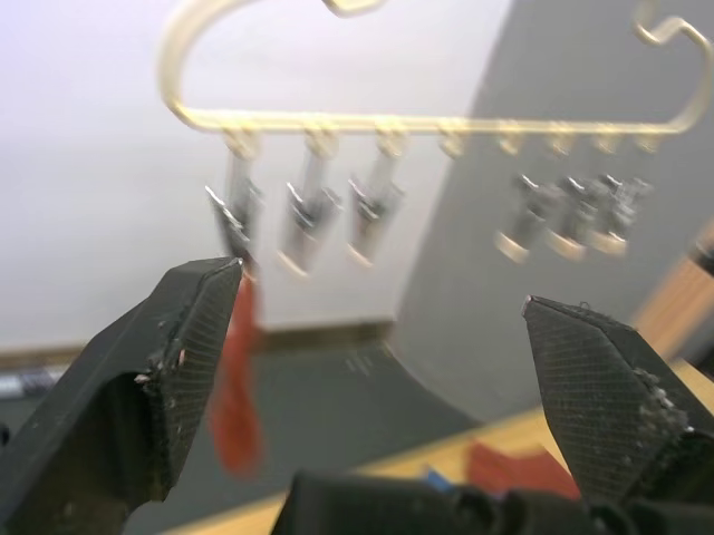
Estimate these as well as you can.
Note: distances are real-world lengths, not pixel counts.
distance from point (x=166, y=418) to point (x=558, y=427) is roughly 7.4 cm
Point (x=498, y=460) has a depth from the camera of 37.8 cm.
Along the camera's viewing axis, point (x=166, y=418) is 6.5 cm out.
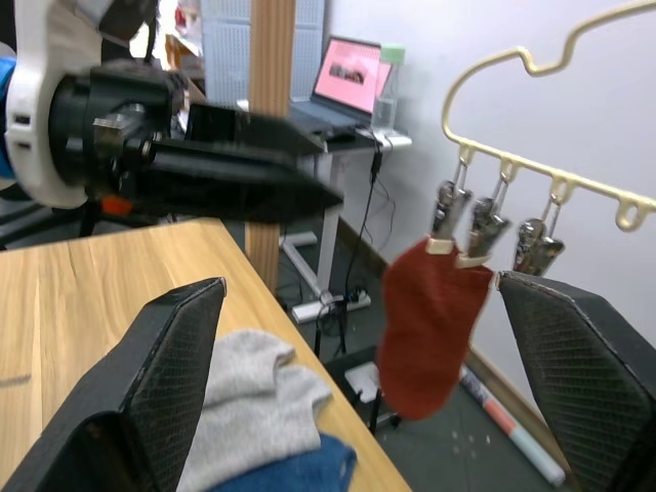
distance from point (x=69, y=190) to point (x=588, y=408) is roughly 18.3 cm
Point (x=69, y=190) has a depth from the camera of 15.9 cm.
Along the camera's viewing axis, point (x=588, y=408) is 7.1 cm out.
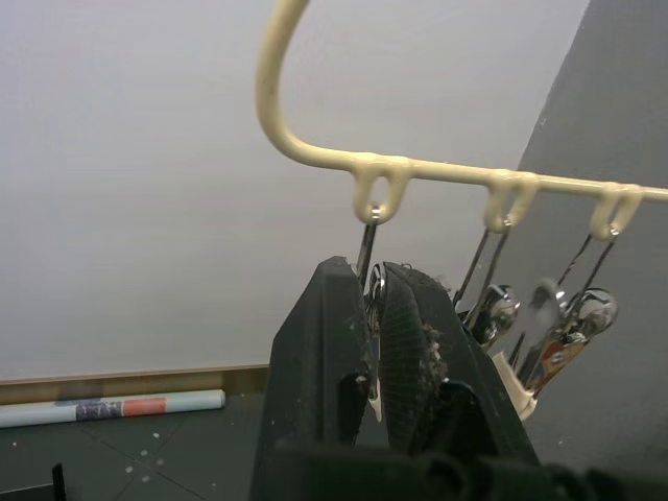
distance from point (x=402, y=73) to point (x=63, y=411) is roughly 92.7 cm
Point (x=151, y=148) has a depth from the camera of 61.2 cm.
Along the camera's viewing axis, point (x=387, y=29) is 61.6 cm out.
